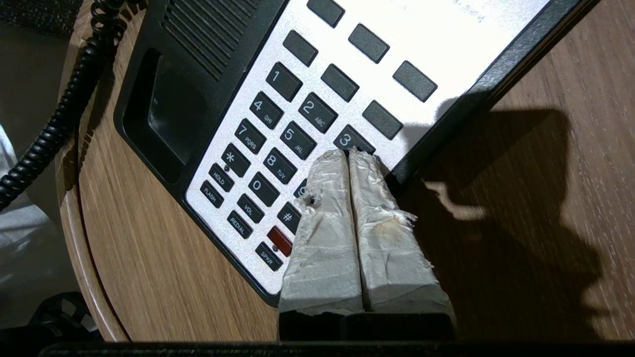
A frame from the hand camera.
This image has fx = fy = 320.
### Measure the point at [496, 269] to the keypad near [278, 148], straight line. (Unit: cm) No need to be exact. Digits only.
11

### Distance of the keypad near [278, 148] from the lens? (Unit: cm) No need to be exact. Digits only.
14

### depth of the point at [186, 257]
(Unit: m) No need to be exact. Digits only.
0.22

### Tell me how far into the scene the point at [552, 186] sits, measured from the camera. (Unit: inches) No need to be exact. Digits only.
5

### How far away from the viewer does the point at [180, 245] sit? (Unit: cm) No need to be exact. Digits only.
22

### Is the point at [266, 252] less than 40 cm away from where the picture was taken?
yes

